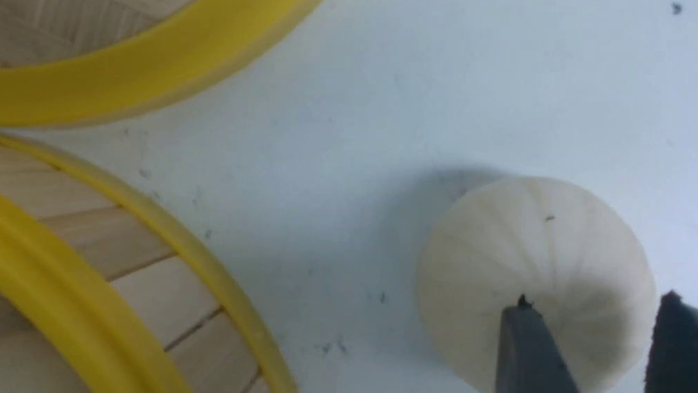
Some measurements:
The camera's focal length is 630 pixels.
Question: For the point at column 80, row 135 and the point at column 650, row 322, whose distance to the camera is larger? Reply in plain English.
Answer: It would be the point at column 80, row 135.

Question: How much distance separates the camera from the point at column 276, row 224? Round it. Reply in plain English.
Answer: 7 inches from the camera.

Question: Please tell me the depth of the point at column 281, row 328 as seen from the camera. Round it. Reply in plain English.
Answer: Close to 7 inches.

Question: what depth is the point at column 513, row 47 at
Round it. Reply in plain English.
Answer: Depth: 6 inches.

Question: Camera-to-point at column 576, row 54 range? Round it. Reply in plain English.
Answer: Around 6 inches.

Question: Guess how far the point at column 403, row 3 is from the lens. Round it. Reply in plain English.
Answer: Maybe 6 inches.

